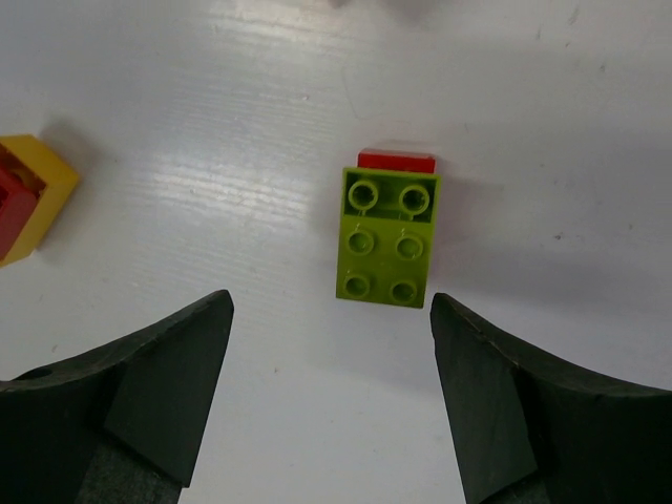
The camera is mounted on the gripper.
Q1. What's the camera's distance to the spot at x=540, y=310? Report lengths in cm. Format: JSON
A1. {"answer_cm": 19.5}

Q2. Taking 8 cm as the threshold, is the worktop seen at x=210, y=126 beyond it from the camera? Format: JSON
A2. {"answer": true}

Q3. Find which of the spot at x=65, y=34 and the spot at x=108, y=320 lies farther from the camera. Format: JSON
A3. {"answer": "spot at x=108, y=320"}

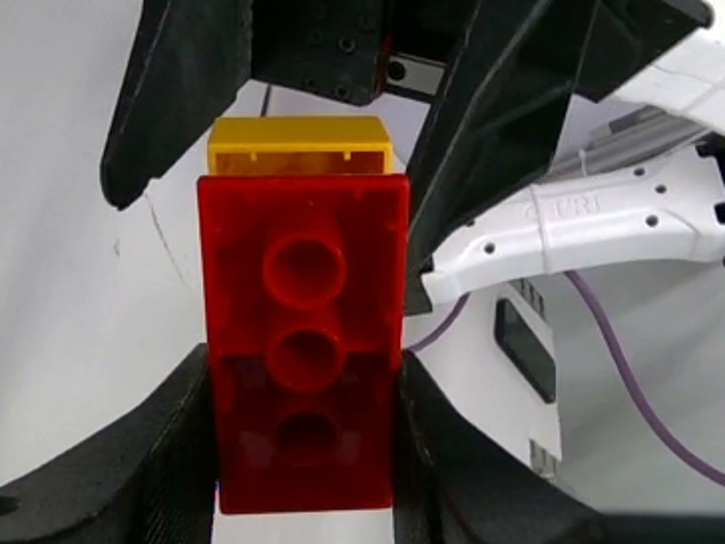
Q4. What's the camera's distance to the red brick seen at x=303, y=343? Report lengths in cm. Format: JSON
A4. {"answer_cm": 12.5}

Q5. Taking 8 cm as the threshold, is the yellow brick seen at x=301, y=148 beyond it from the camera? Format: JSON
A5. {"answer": true}

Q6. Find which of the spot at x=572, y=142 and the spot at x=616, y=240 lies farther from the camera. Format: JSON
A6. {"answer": "spot at x=572, y=142"}

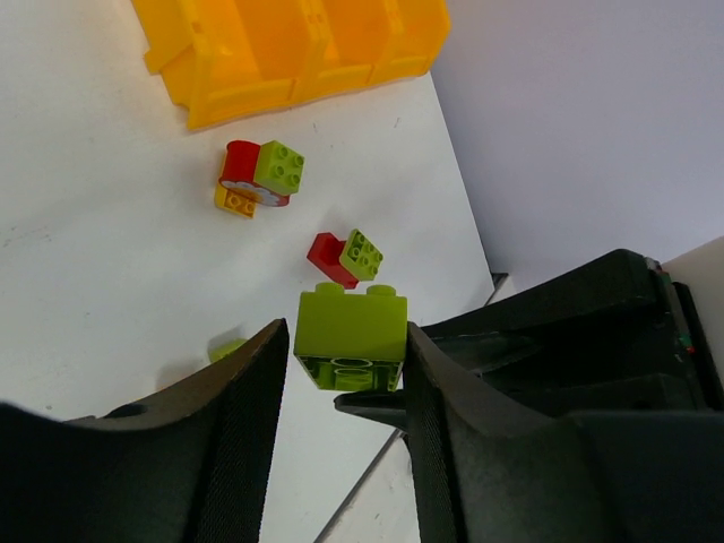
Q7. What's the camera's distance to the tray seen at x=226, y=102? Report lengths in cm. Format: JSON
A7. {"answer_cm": 35.3}

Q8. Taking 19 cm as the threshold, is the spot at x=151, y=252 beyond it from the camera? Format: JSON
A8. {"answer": true}

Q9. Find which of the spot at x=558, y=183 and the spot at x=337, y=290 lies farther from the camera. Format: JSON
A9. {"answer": "spot at x=558, y=183"}

